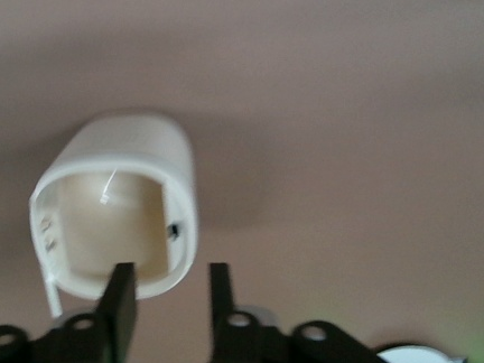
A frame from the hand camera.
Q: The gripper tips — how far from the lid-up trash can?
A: 30.5 cm
